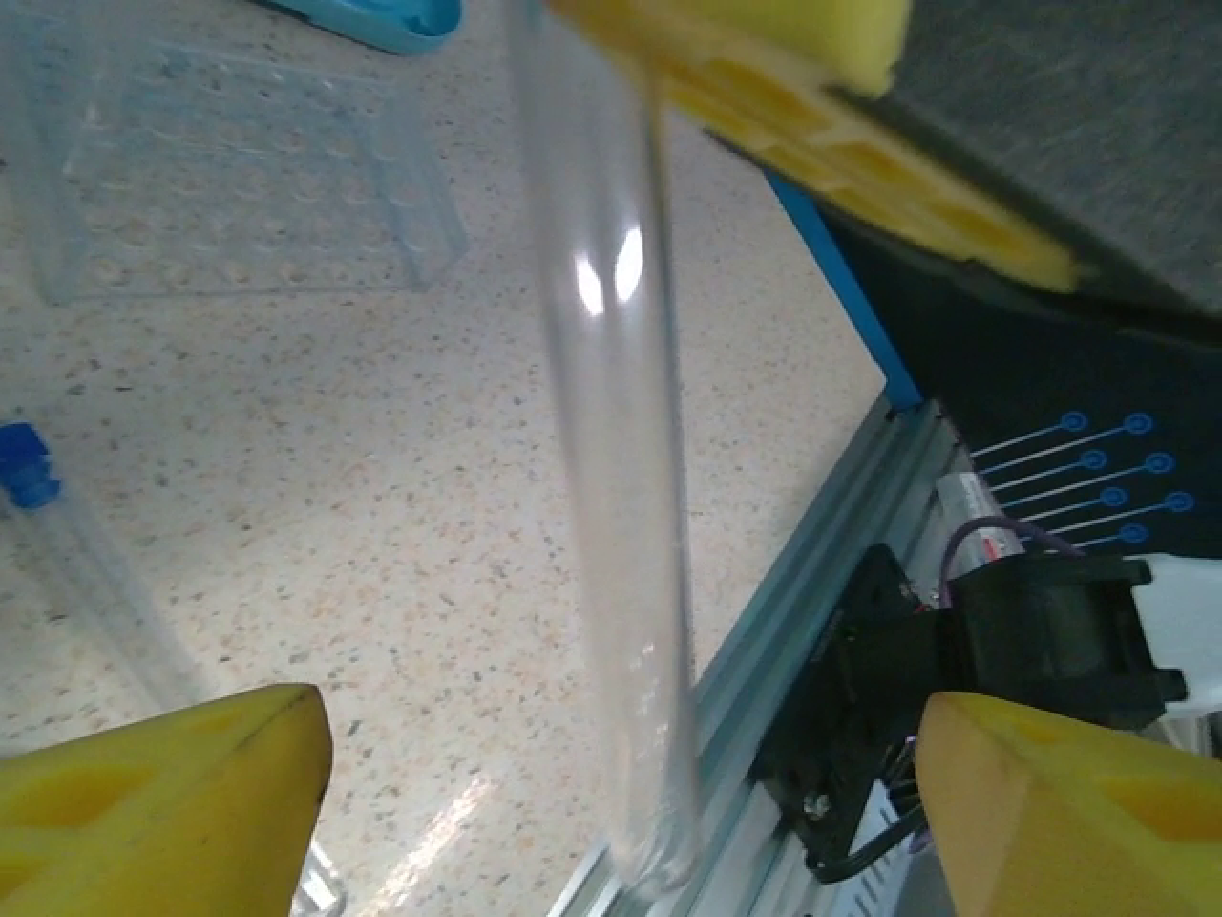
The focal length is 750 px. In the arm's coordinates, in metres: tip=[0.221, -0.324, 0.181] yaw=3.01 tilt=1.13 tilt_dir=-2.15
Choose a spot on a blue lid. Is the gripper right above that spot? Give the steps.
Blue lid: at (27, 482)
Spot straight below the gripper: (216, 787)
Error right in the image ≈ -0.067 m
Error up in the image ≈ 0.069 m
Image right, in the arm's axes = (cos(yaw), sin(yaw)) = (cos(3.01), sin(3.01)) = (-0.991, 0.131)
Image up, in the arm's axes = (-sin(yaw), cos(yaw)) = (-0.131, -0.991)
Move = error right × image right + error up × image up = -0.067 × (-0.991, 0.131) + 0.069 × (-0.131, -0.991) = (0.057, -0.077) m
New position = tip + move = (0.221, -0.324) + (0.057, -0.077) = (0.278, -0.401) m
Distance to move = √(0.057² + (-0.077)²) = 0.096 m
Lined up (within 0.02 m)? 0.096 ≥ 0.02, so no
